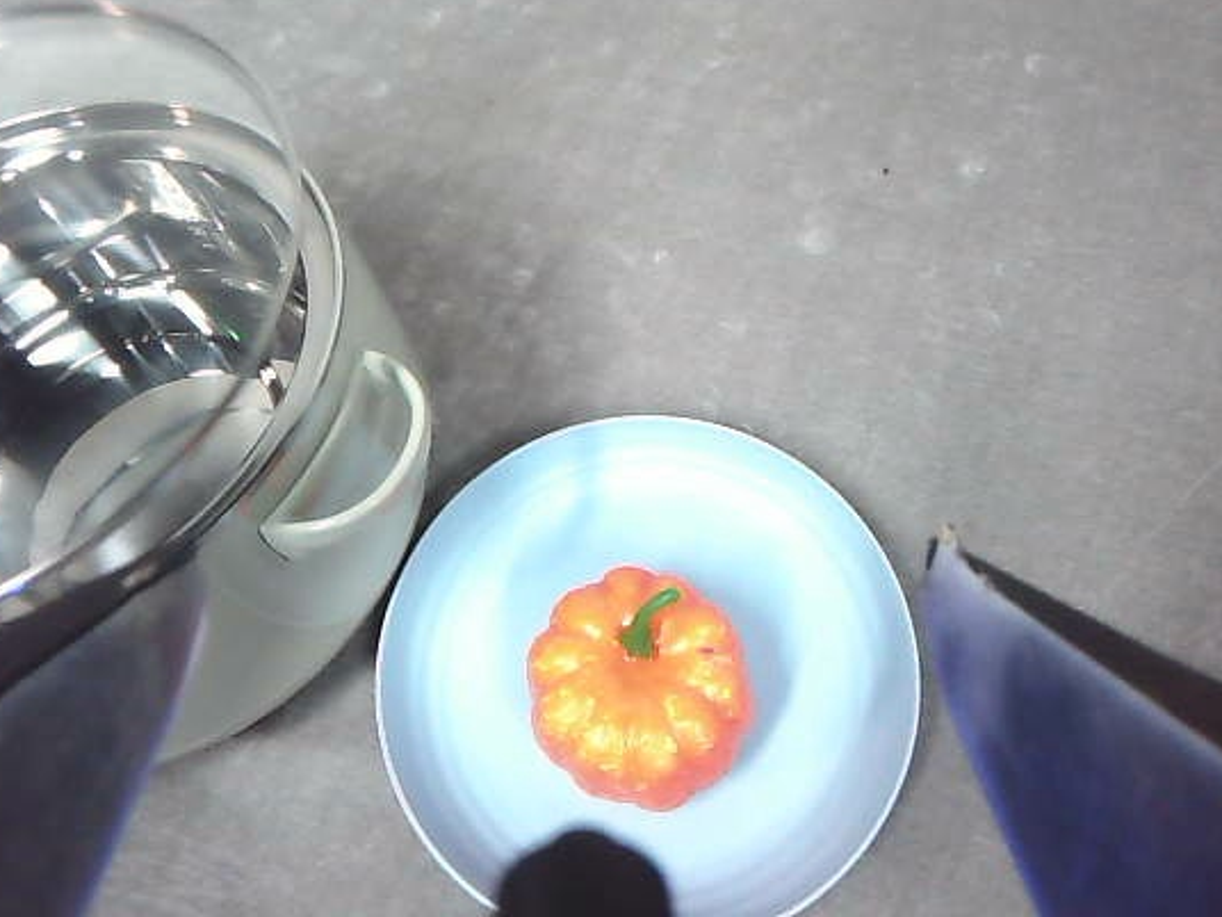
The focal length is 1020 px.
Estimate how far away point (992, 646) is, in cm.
11.3
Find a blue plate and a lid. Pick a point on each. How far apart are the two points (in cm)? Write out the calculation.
Blue plate: at (698, 500), depth ≈ 43.0 cm
Lid: at (35, 425), depth ≈ 45.4 cm
Difference across the image ≈ 29.0 cm
Depth difference = 45.4 - 43.0 = 2.4 cm
Straight-line distance = √(difference across the image² + depth difference²) = √(29.0² + 2.4²) = 29.1 cm
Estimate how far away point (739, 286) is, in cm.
49.4
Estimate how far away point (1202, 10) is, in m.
0.546
